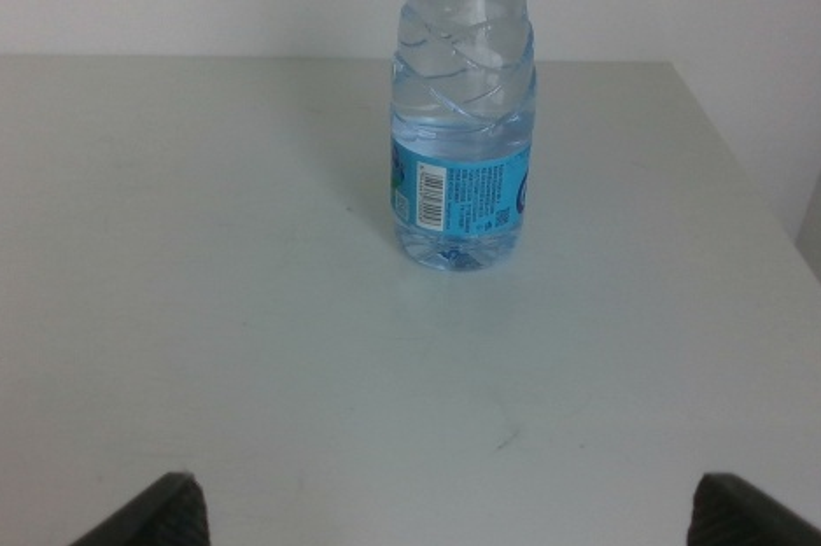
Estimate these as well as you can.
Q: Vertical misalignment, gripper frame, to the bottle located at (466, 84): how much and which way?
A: 5 cm up in the wrist view.
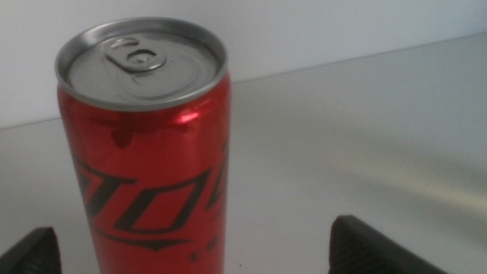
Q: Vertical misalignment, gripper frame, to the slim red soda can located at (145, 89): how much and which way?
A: 3 cm up in the wrist view.
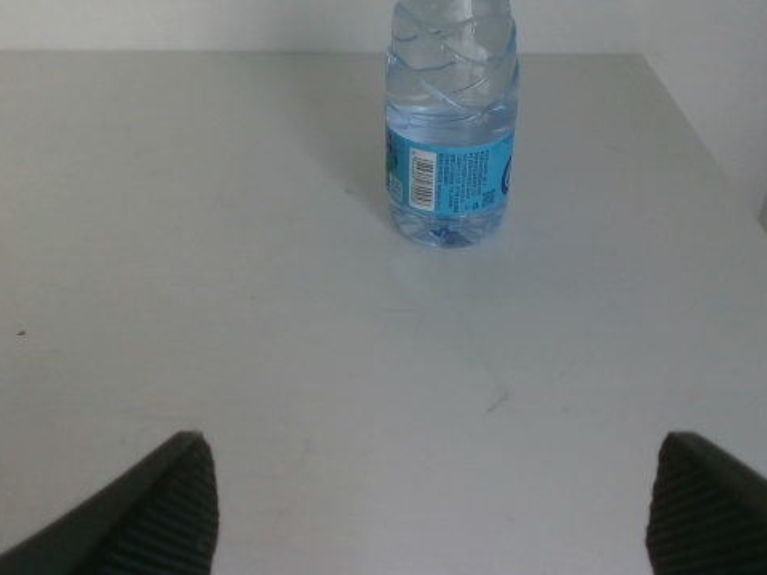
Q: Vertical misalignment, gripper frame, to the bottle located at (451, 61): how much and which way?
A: 5 cm up in the wrist view.
